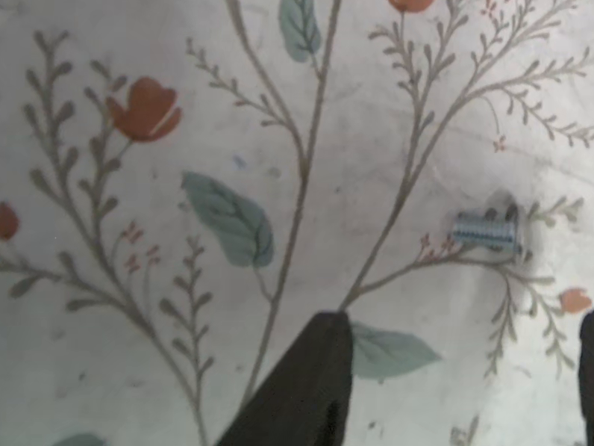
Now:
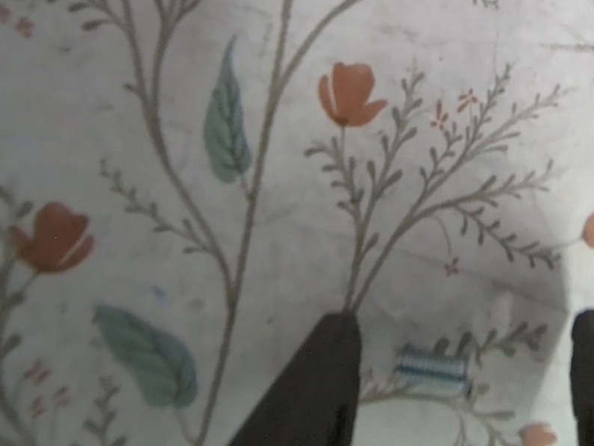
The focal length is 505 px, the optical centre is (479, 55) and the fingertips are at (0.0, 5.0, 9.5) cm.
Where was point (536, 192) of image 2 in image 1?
[575, 77]
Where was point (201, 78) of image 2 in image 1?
out of view
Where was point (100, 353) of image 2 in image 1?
[187, 216]
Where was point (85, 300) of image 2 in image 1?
[174, 167]
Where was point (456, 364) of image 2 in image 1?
[504, 230]
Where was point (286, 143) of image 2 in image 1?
[352, 27]
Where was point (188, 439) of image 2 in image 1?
[266, 296]
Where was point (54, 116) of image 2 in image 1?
out of view
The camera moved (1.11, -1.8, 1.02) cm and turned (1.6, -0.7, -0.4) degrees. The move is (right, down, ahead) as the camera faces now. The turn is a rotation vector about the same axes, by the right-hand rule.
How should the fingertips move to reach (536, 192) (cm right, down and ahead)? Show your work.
Same point in image 1: (575, 77)
Lens distortion: small
Without the rotation = (575, 77) rotated by (-1.6, 0.7, 0.4) degrees = (581, 92)
Disparity in y = 92 - 192 = -100 px
Pixels from centre = 92 - 55 = 37 px
Depth = (focal length * move down - pixels from centre * move ahead) / disparity = (505 * (-1.8) - 37 * 1.02) / (-100) = (-909 - 37.74) / (-100) = -946.74 / (-100) = 9.5 cm
Right of the camera ~ 1.1 cm
Down from the camera ~ 2.4 cm
Offset = (right, down, depth) - fingertips = (1.1, 2.4, 9.5) - (0.0, 5.0, 9.5) = (1.1, -2.6, 0.0) cm
Between the fingers? no
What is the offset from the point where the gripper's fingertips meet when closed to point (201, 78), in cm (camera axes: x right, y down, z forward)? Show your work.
Same point in image 1: out of view, so can't triangulate
Estimated depth ~ 9.2 cm
Right of the camera = (x - centre x) * depth / focal length = (201 - 479) * 9.2 / 505 = -5.1 cm
Down from the camera = (y - centre y) * depth / focal length = (78 - 55) * 9.2 / 505 = 0.4 cm
Offset = (right, down, depth) - fingertips = (-5.1, 0.4, 9.2) - (0.0, 5.0, 9.5) = (-5.1, -4.6, -0.3) cm
Between the fingers? no
